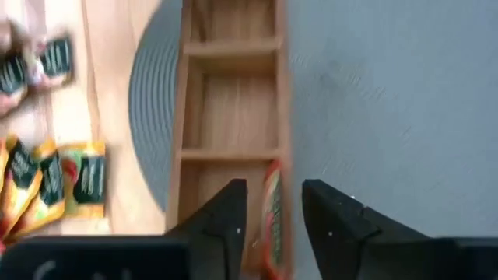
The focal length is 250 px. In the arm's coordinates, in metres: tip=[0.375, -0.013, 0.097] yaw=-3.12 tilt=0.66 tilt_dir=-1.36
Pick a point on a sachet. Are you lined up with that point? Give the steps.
Sachet: at (271, 209)
Spot straight below the gripper: (278, 193)
Gap right in the picture ≈ -0.004 m
Gap up in the picture ≈ -0.009 m
Picture right, in the arm's axes = (cos(yaw), sin(yaw)) = (cos(-3.12), sin(-3.12)) = (-1.000, -0.022)
Picture up, in the arm's axes = (-sin(yaw), cos(yaw)) = (0.022, -1.000)
Move = gap right * picture right + gap up * picture up = -0.004 * (-1.000, -0.022) + (-0.009) * (0.022, -1.000) = (0.004, 0.009) m
Target = tip + move = (0.375, -0.013) + (0.004, 0.009) = (0.379, -0.004) m
Length of the move = sqrt(0.004^2 + 0.009^2) = 0.010 m
Lined up (within 0.02 m)? 0.010 < 0.02, so yes
